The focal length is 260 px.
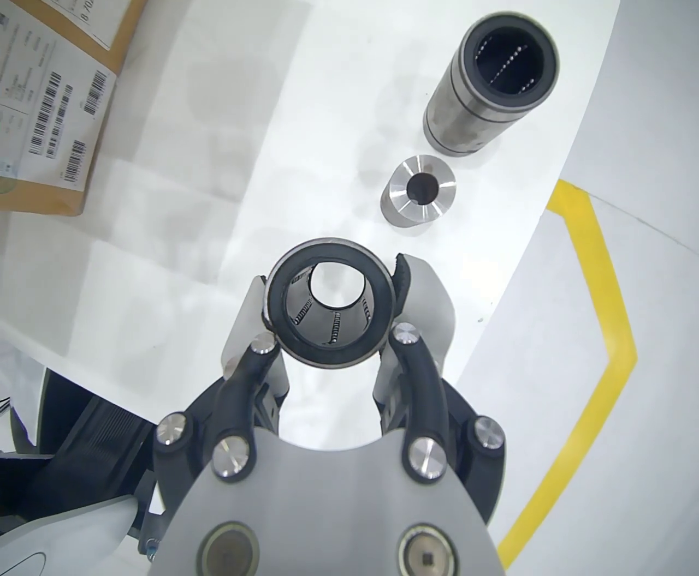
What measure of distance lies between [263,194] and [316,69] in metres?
0.101

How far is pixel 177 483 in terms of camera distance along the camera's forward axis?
0.198 feet

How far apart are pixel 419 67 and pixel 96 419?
2.755ft

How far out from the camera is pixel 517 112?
11.9 centimetres

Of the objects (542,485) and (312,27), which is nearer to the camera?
(312,27)

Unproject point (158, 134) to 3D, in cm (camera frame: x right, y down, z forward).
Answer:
(-14.5, -11.6, 20.3)

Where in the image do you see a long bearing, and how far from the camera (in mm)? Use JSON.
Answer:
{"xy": [481, 93], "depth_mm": 117}

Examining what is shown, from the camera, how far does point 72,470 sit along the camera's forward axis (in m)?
0.488

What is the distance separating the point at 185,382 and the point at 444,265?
0.241 m

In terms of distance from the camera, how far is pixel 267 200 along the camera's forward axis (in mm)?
202

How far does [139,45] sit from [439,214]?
275 mm

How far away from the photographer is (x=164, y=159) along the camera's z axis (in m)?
0.205

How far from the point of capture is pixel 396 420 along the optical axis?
0.077m

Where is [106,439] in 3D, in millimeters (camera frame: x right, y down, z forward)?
(-506, 357, 530)

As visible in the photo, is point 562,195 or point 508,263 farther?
point 562,195

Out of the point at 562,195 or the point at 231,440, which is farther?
the point at 562,195

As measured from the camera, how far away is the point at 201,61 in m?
0.193

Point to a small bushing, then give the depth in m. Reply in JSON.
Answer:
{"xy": [419, 190], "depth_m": 0.148}

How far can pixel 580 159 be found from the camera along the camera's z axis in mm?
711
